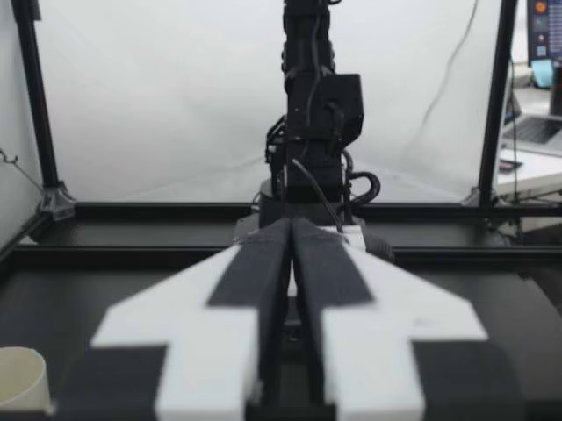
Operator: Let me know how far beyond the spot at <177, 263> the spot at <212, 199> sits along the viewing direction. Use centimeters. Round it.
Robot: Approx. 23 centimetres
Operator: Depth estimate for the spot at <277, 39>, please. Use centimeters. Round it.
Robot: Approx. 90 centimetres
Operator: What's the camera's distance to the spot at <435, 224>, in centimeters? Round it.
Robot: Approx. 92 centimetres
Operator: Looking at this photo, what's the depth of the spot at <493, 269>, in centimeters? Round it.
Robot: Approx. 77 centimetres
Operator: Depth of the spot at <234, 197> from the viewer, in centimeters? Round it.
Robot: Approx. 101 centimetres
